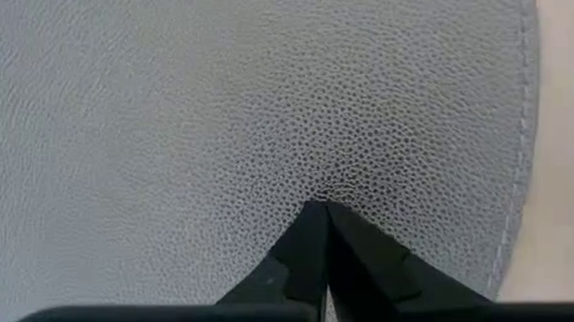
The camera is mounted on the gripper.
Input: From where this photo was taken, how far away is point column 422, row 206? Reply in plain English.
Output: The estimated depth of point column 422, row 206 from the camera is 0.098 meters.
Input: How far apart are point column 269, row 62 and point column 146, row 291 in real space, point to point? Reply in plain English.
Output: The estimated distance from point column 146, row 291 to point column 269, row 62 is 0.071 meters.
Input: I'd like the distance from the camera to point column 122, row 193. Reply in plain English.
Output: The picture puts point column 122, row 193 at a depth of 0.108 meters.
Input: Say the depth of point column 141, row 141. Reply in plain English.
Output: Point column 141, row 141 has a depth from the camera of 0.105 meters.
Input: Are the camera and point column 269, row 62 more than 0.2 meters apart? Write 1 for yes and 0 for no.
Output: 0
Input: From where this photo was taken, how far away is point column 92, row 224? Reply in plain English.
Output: Point column 92, row 224 is at a depth of 0.110 meters.
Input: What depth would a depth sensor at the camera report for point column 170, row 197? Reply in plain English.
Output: Point column 170, row 197 sits 0.107 meters from the camera.
